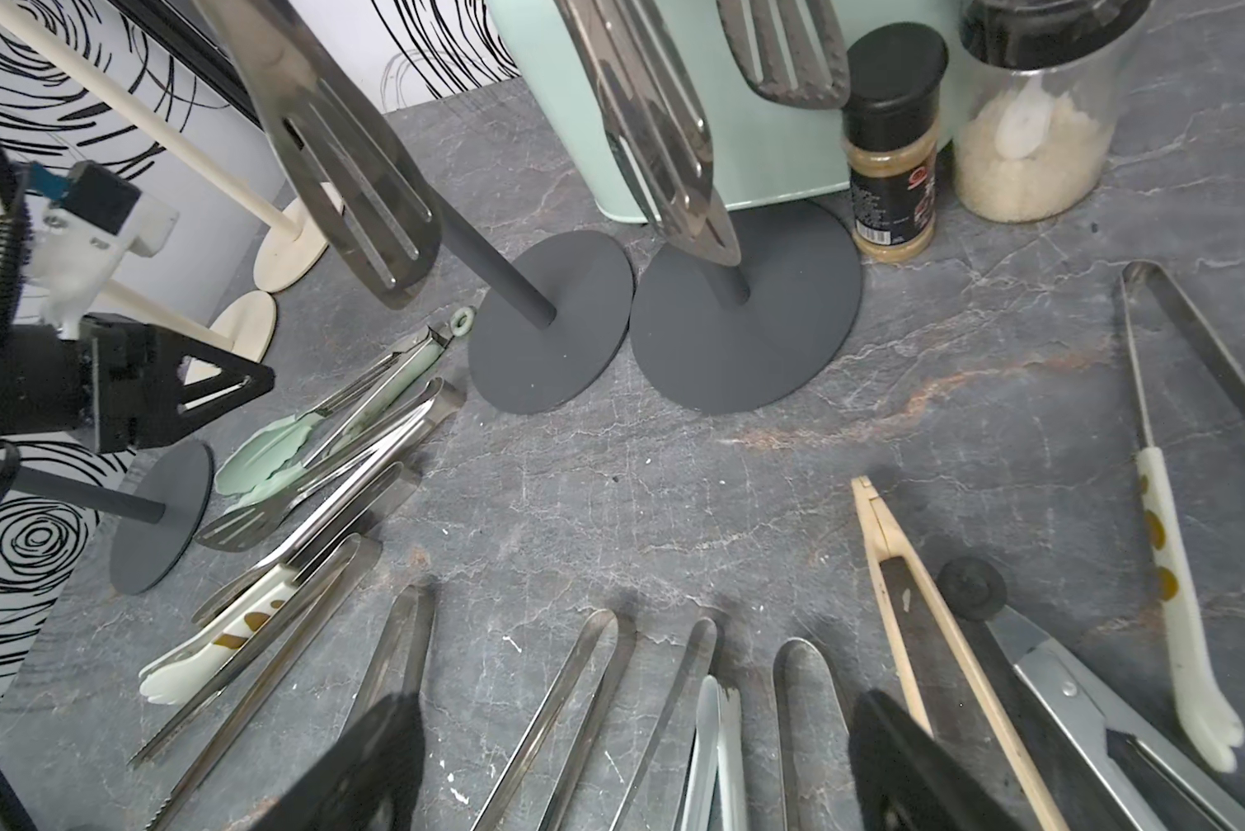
how far is the spice jar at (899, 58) from the camera along each axis (x forward, y left, z up)? give three numbers in centimeters.
(21.5, -10.4, 12.6)
